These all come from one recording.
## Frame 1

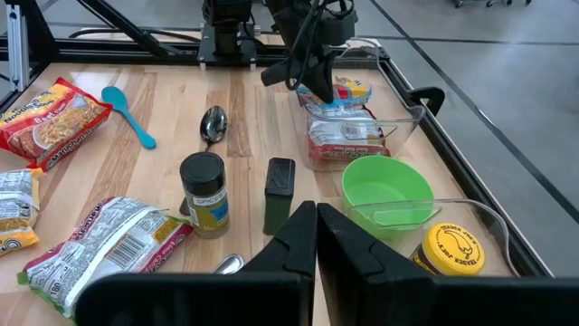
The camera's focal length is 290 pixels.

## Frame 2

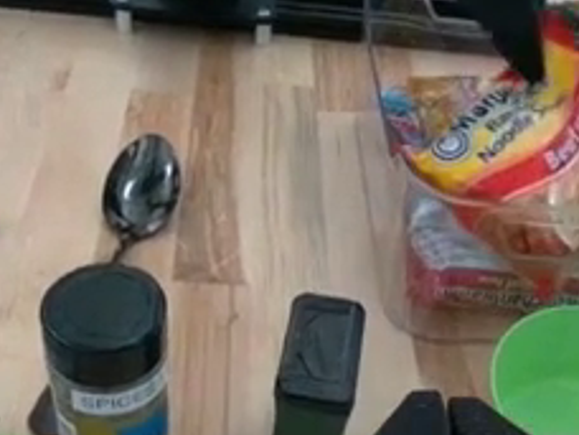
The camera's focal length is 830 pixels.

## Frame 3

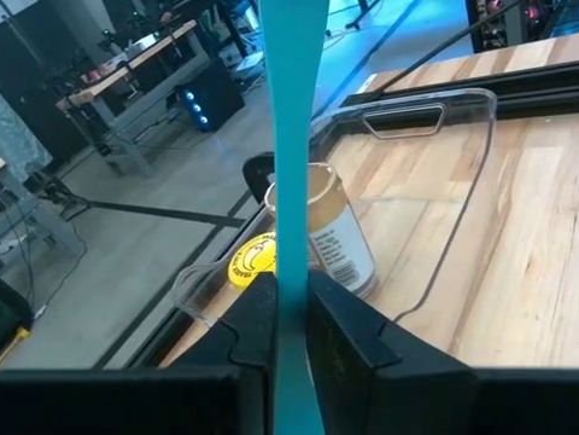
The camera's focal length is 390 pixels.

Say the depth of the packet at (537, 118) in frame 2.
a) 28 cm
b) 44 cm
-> b
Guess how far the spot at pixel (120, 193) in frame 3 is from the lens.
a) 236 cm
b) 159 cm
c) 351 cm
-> c
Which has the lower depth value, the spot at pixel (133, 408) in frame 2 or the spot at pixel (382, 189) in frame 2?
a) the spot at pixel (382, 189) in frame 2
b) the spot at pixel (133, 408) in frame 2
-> b
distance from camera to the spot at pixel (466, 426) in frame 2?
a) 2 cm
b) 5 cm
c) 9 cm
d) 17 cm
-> c
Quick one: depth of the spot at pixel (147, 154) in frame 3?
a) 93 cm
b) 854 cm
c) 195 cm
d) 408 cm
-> d
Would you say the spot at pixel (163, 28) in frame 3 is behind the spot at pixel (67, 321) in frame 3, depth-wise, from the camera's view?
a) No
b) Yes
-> b
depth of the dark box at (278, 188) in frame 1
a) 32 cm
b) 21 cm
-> a
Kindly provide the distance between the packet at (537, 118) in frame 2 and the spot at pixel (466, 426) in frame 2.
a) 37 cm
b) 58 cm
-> a
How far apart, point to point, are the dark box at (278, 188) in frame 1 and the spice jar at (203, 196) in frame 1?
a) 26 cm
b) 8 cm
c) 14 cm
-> b
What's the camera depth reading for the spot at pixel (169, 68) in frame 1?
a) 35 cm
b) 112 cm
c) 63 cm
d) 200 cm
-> c
